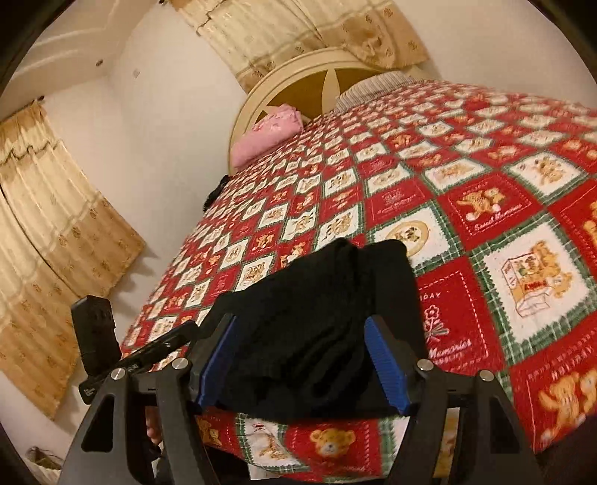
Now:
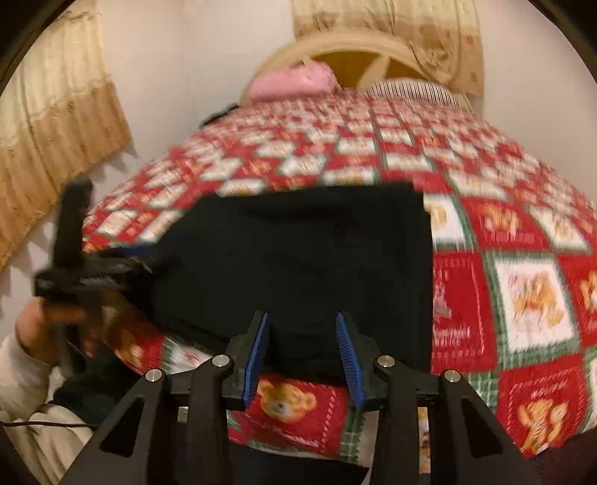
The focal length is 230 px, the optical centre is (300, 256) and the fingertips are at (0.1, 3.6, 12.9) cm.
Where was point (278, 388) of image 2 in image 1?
[326, 433]
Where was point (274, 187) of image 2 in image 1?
[281, 262]
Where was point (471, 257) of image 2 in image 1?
[458, 262]
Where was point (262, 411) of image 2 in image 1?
[317, 453]
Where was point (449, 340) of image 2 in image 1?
[453, 356]
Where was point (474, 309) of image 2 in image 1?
[470, 315]
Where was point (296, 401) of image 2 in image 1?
[341, 439]
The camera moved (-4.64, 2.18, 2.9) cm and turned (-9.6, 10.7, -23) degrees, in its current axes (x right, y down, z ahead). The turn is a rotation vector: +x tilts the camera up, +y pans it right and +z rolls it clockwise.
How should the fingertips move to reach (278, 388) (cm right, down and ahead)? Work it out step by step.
Same point in image 1: (326, 433)
Lens distortion: too large to triangulate
Depth by eye: about 13.7 cm
Right of the camera: about -1.5 cm
Down from the camera: about 8.9 cm
Offset = (right, down, depth) - fingertips = (-1.5, 8.9, 13.7) - (0.1, 3.6, 12.9) = (-1.6, 5.3, 0.8) cm
Would the fingertips close on that exact spot? no
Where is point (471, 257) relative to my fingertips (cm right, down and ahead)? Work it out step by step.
Same point in image 1: (458, 262)
Lens distortion: too large to triangulate
Depth by eye: about 14.6 cm
Right of the camera: about 13.6 cm
Down from the camera: about 0.1 cm
Offset = (right, down, depth) - fingertips = (13.6, 0.1, 14.6) - (0.1, 3.6, 12.9) = (13.5, -3.5, 1.7) cm
Would the fingertips close on that exact spot? no
